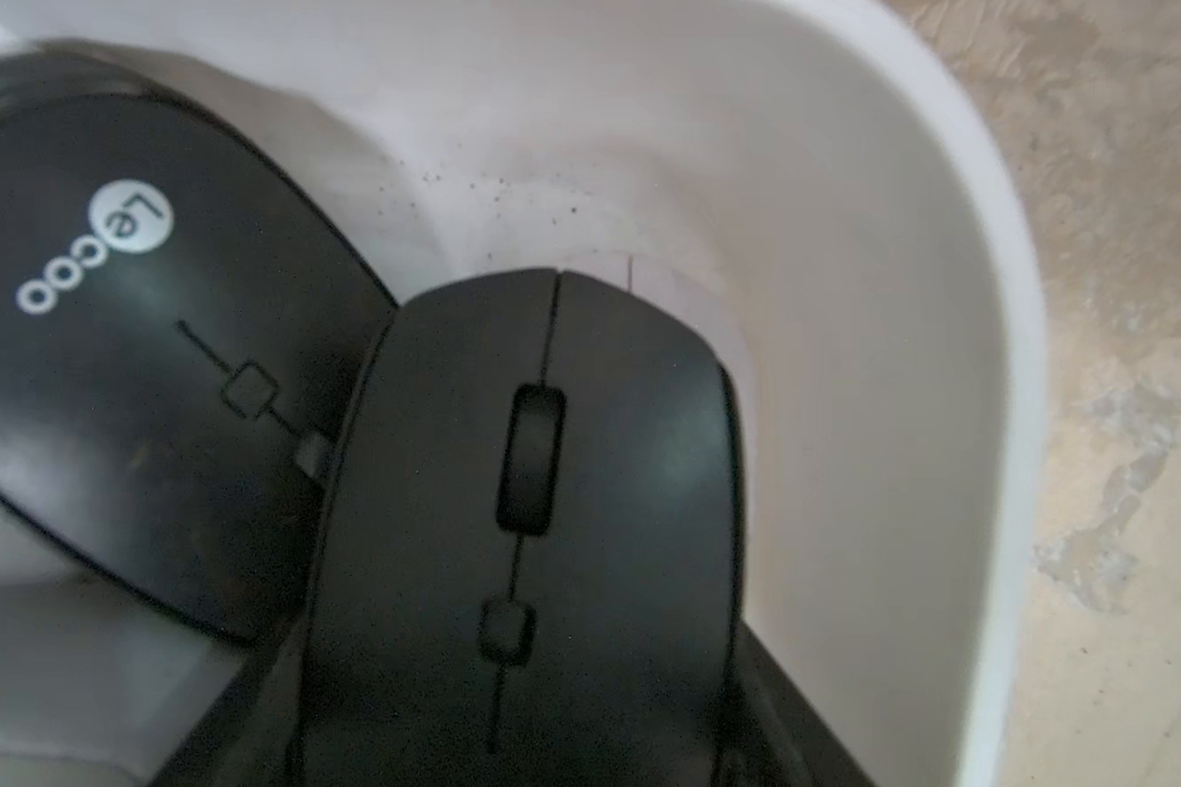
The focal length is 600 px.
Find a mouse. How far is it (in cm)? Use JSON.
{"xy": [587, 520], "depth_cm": 8.0}
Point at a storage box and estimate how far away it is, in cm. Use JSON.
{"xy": [1005, 334], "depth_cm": 7.2}
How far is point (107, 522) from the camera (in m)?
0.080
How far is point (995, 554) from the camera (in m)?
0.075
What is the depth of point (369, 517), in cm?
8.1
